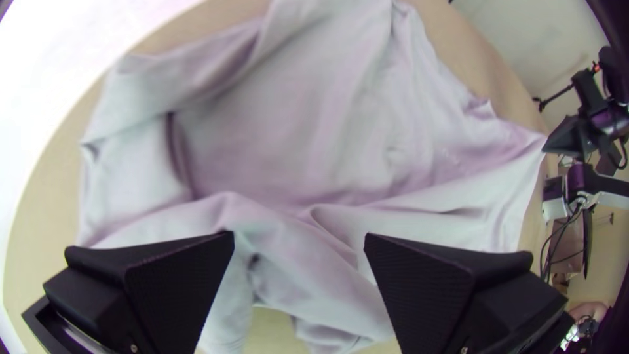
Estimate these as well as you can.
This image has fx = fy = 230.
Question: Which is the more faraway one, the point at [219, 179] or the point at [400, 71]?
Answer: the point at [400, 71]

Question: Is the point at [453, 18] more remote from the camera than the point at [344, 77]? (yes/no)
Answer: yes

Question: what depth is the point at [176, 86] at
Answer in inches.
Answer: about 5.6 inches

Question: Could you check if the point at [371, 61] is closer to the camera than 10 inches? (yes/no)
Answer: yes

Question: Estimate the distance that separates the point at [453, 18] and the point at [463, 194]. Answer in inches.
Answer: about 16.5 inches

